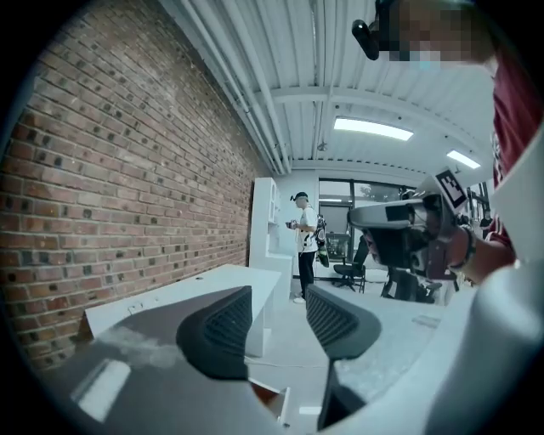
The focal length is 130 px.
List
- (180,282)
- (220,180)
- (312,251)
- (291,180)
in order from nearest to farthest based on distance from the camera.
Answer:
(180,282) < (220,180) < (312,251) < (291,180)

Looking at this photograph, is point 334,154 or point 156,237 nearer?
point 156,237

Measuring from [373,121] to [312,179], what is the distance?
188.6cm

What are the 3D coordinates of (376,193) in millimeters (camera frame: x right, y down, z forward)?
(2646, -663, 2778)

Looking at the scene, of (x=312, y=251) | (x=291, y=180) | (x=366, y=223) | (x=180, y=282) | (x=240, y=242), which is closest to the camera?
(x=366, y=223)

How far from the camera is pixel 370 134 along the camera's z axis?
168.3 centimetres

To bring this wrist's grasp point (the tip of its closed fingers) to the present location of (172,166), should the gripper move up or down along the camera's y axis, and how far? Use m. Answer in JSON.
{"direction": "up", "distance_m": 0.386}

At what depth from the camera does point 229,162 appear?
49.93 inches

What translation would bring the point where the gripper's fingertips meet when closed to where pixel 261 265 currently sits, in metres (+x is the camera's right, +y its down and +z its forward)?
(-0.179, 0.585, 1.572)

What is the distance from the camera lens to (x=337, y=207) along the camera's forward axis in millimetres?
3023

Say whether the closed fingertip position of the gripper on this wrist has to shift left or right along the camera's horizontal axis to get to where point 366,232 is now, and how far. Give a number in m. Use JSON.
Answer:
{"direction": "right", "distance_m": 0.128}

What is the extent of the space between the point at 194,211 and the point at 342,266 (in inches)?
100.34

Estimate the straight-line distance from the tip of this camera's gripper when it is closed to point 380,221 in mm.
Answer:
134

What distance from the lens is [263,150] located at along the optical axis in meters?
2.148

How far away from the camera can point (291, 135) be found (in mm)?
2119

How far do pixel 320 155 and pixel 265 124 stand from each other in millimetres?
1676

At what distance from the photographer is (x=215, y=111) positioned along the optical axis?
926mm

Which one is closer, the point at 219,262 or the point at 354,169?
the point at 219,262

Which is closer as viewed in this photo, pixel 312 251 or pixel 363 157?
pixel 312 251

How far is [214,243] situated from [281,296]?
1190mm

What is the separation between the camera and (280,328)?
46.55 inches

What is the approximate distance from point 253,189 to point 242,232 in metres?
0.727

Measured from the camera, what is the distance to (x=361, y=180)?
2868 millimetres

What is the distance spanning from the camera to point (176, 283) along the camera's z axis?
0.668 metres

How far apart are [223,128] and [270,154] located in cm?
123.7

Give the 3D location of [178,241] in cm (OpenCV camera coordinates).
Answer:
(-63.7, 15.3, 72.9)

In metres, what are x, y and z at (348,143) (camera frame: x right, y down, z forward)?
(1.435, -1.470, 2.070)
